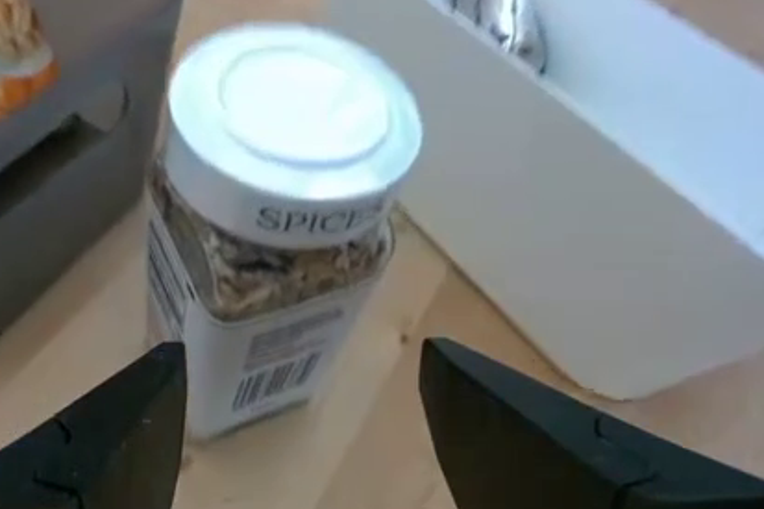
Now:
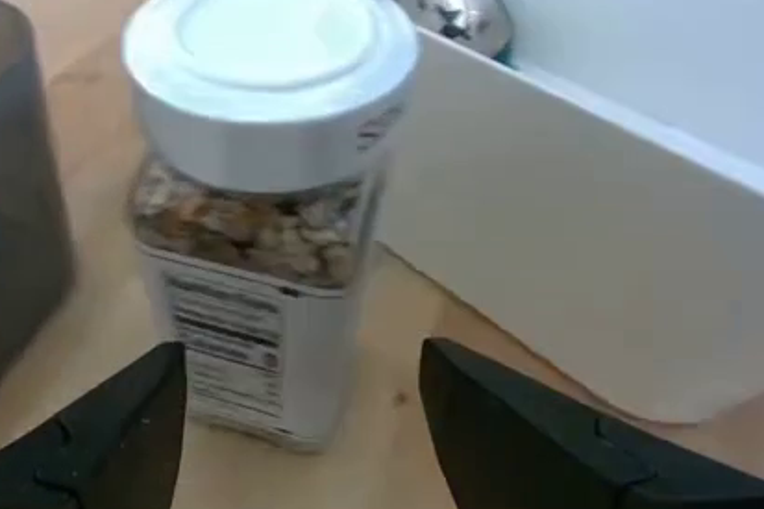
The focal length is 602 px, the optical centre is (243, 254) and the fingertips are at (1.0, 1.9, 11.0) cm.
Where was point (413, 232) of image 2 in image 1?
[435, 209]
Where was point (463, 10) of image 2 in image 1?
[511, 34]
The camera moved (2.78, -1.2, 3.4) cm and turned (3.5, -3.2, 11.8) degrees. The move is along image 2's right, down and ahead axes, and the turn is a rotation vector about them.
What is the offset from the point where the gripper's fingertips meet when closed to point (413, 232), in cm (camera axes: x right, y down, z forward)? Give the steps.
Match in image 1: (435, 209)
Lens distortion: small
Without the rotation = (435, 209) rotated by (-3.5, 3.2, -11.8) degrees = (462, 203)
Shift in x = 462 - 413 = 49 px
Pixels from centre = 462 - 243 = 219 px
Depth = (focal length * move right - pixels from centre * move ahead) / shift = (602 * 2.78 - 219 * 3.4) / 49 = (1673.56 - 744.6) / 49 = 928.96 / 49 = 19.0 cm
Right of the camera = (x - centre x) * depth / focal length = (413 - 243) * 19.0 / 602 = 5.4 cm
Down from the camera = (y - centre y) * depth / focal length = (232 - 254) * 19.0 / 602 = -0.7 cm
From the fingertips = (right, down, depth) - fingertips = (5.4, -0.7, 19.0) - (1.0, 1.9, 11.0) = (4.4, -2.6, 8.0) cm
If I closed now, would that point be between the fingertips? no
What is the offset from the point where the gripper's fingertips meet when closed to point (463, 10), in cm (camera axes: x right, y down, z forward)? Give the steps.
Match in image 1: (511, 34)
Lens distortion: small
Without the rotation = (511, 34) rotated by (-3.5, 3.2, -11.8) degrees = (498, 17)
Shift in x = 498 - 463 = 35 px
Pixels from centre = 498 - 243 = 255 px
Depth = (focal length * move right - pixels from centre * move ahead) / shift = (602 * 2.78 - 255 * 3.4) / 35 = (1673.56 - 867) / 35 = 806.56 / 35 = 23.0 cm
Right of the camera = (x - centre x) * depth / focal length = (463 - 243) * 23.0 / 602 = 8.4 cm
Down from the camera = (y - centre y) * depth / focal length = (10 - 254) * 23.0 / 602 = -9.3 cm
From the fingertips = (right, down, depth) - fingertips = (8.4, -9.3, 23.0) - (1.0, 1.9, 11.0) = (7.4, -11.2, 12.0) cm
If I closed now, would that point be between the fingertips? no
